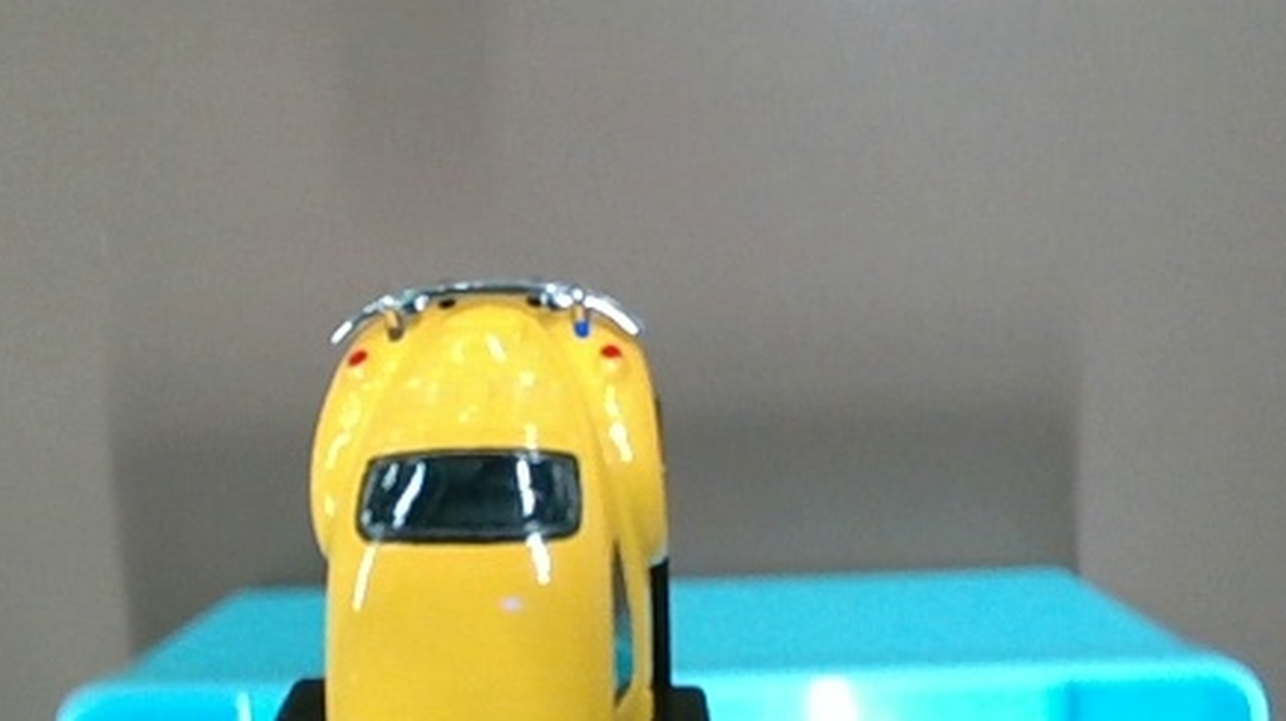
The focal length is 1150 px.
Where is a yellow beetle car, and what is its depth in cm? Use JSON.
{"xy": [486, 456], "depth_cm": 13.6}
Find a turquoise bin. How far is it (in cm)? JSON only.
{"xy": [1003, 713], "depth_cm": 40.1}
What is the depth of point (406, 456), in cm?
13.7
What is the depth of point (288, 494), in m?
0.40
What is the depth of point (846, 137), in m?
0.38
